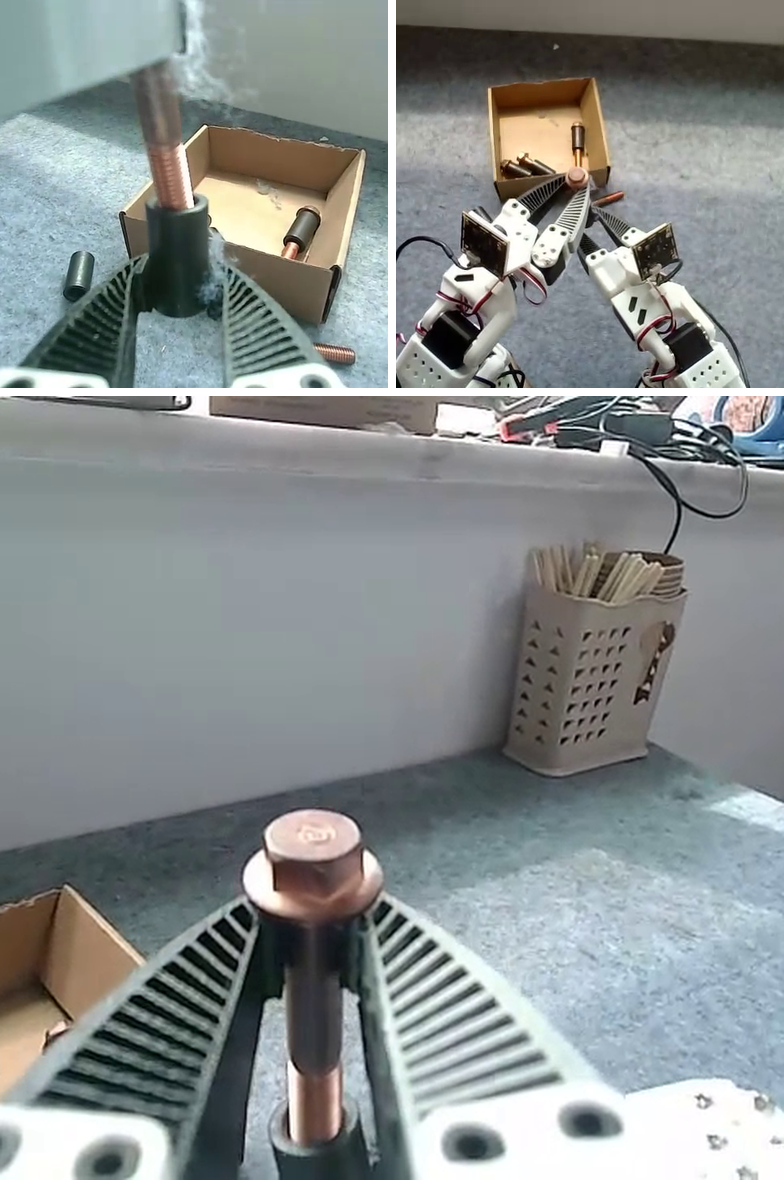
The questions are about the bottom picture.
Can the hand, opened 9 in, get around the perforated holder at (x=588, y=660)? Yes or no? Yes.
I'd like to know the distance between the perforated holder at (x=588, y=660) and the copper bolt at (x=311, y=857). 22.3 in.
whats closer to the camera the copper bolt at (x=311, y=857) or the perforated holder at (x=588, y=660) The copper bolt.
